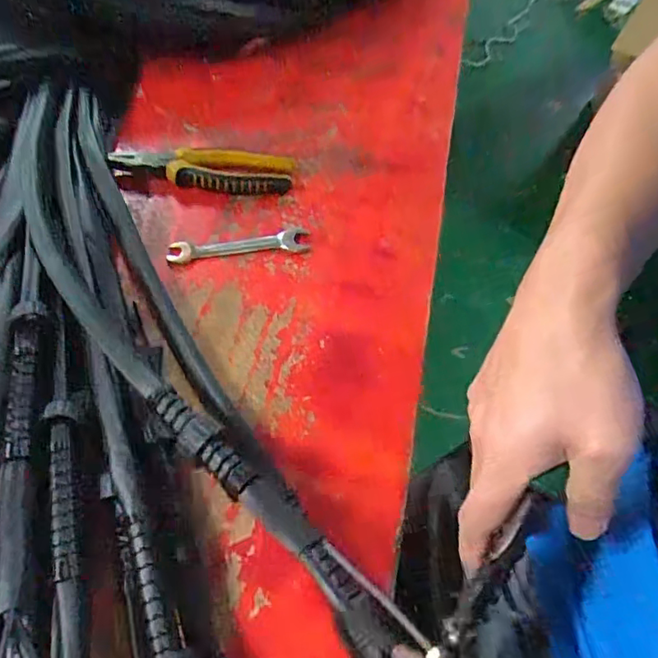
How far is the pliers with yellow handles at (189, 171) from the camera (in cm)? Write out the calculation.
Opposite edges: (108, 153), (292, 180)
Actual size parallel to the image plane ≈ 19.6 cm
Apparent size = √((292 - 108)² + (180 - 153)²) = 186 px
Focal length ≈ 550 px
Distance from the camera = focal length · actual size / apparent size = 550 · 19.6 / 186 = 58.0 cm
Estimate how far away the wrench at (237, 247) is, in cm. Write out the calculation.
Opposite edges: (167, 251), (308, 237)
Actual size parallel to the image plane ≈ 13.3 cm
Apparent size = √((308 - 167)² + (251 - 237)²) = 142 px
Distance from the camera = focal length · actual size / apparent size = 550 · 13.3 / 142 = 51.5 cm
